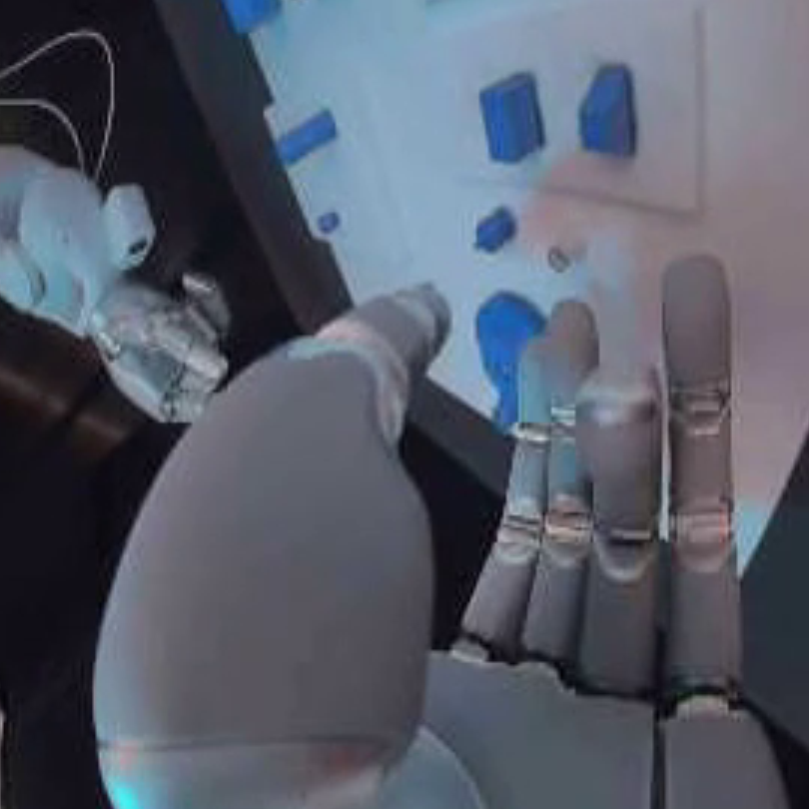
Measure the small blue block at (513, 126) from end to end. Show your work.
True size ≈ 2.4 cm
Edge pixels: (505, 79), (520, 161)
Apparent size = sqrt((520 - 505)^2 + (161 - 79)^2) = 83 px
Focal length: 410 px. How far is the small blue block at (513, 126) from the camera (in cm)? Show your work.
Distance = focal length * true size / apparent size = 410 * 2.4 / 83 = 11.9 cm
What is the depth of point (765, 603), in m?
0.170
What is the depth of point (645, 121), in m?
0.101
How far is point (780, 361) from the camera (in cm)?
10.9
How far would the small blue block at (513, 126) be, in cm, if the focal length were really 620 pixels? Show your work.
Distance = focal length * true size / apparent size = 620 * 2.4 / 83 = 17.9 cm
